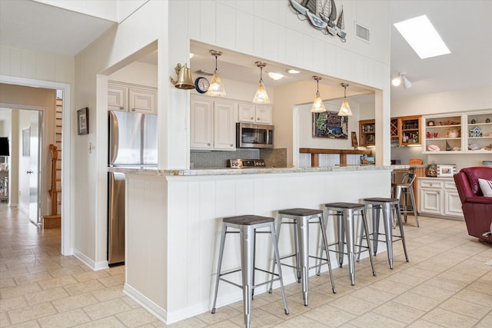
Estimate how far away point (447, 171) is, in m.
6.855
